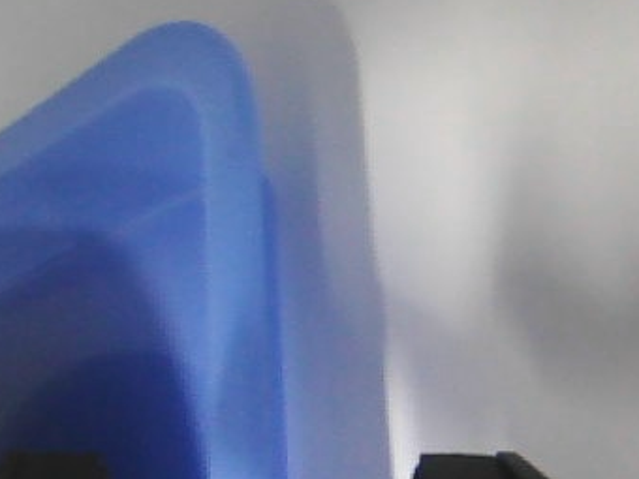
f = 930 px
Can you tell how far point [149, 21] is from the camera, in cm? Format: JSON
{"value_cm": 27.8}
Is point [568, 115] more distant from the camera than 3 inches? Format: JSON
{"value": true}
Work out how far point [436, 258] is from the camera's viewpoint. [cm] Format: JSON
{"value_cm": 18.1}
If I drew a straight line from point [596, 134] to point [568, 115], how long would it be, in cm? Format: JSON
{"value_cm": 0.7}
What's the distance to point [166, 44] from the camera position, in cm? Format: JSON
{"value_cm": 21.5}
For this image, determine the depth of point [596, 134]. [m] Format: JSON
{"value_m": 0.166}
